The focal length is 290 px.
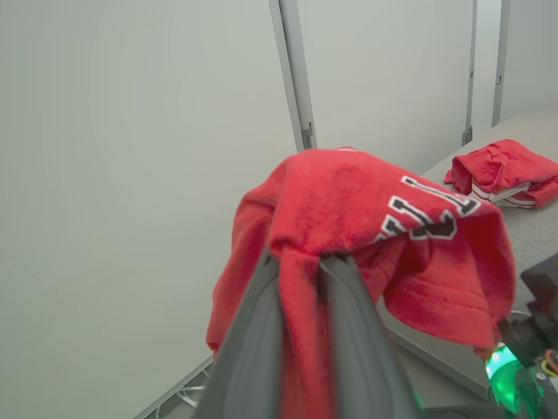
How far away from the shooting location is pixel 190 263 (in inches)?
23.56

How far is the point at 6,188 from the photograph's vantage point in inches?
15.98

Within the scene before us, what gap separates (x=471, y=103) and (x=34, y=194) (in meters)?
1.699

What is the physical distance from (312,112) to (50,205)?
55.1 centimetres

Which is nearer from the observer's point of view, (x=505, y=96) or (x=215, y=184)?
(x=215, y=184)

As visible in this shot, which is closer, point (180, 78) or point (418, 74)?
point (180, 78)

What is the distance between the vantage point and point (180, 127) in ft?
1.725

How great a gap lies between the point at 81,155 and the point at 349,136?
0.638m

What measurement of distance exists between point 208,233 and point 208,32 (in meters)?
0.379

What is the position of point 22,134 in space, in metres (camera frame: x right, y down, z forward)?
(-0.341, -0.101, 0.403)

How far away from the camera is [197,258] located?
60.4 centimetres

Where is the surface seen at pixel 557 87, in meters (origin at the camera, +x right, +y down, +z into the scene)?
(1.157, -0.512, 1.020)

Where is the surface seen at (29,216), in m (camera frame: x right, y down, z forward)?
(-0.349, 0.010, 0.428)

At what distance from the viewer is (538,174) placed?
38.1cm

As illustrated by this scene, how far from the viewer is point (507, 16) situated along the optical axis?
1070mm

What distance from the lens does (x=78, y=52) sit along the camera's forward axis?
416mm

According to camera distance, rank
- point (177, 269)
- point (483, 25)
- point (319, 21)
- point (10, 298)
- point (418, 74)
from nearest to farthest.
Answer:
point (10, 298) < point (177, 269) < point (319, 21) < point (418, 74) < point (483, 25)

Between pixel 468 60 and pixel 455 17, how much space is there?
0.231 meters

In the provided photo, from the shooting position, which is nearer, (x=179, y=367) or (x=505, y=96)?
(x=179, y=367)

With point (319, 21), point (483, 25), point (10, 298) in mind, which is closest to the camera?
point (10, 298)

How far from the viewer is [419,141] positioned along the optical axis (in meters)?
1.092

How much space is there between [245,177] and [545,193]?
543 millimetres

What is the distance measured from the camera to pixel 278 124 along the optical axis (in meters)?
0.652
